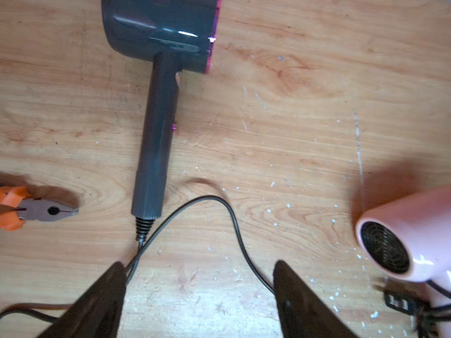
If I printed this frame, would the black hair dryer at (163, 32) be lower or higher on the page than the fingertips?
Higher.
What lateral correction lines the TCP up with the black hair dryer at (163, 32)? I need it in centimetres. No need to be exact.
3 centimetres to the left.
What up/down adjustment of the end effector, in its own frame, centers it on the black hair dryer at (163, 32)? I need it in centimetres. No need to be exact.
11 centimetres up.
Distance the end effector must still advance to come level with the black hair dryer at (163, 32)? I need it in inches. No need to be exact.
6 inches.
